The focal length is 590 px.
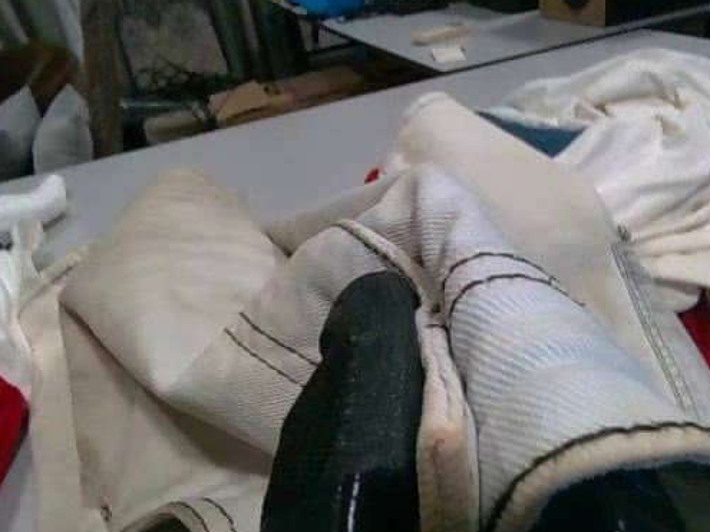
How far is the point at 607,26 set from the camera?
3.371 ft

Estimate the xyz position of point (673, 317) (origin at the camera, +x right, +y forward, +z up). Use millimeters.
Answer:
(165, 295, -27)

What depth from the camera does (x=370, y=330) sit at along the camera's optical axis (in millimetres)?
68

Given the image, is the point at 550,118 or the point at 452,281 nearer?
the point at 452,281

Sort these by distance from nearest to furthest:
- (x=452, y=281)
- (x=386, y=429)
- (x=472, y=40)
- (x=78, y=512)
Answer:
(x=386, y=429)
(x=452, y=281)
(x=78, y=512)
(x=472, y=40)

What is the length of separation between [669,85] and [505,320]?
49.0 cm

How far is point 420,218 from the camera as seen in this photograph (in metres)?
0.105

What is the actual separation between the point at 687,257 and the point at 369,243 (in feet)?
0.975

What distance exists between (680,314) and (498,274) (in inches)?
11.96

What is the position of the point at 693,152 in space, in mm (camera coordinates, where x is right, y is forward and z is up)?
(237, 394, 79)

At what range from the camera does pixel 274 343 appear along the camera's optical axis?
12.1cm

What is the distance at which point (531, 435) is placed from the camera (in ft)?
0.177

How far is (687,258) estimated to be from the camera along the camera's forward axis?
1.101 feet

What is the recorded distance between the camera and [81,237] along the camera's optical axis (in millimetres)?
588

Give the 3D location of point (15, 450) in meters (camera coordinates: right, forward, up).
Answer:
(-0.186, 0.334, -0.101)

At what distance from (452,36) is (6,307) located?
3.257ft

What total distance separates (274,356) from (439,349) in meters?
0.057

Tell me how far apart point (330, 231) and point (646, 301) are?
237 millimetres

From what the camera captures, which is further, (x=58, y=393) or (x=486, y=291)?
(x=58, y=393)

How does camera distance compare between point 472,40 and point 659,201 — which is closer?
point 659,201

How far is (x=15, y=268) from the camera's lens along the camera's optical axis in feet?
1.492

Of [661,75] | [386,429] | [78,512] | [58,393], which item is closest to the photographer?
[386,429]

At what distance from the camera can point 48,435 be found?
1.063 feet
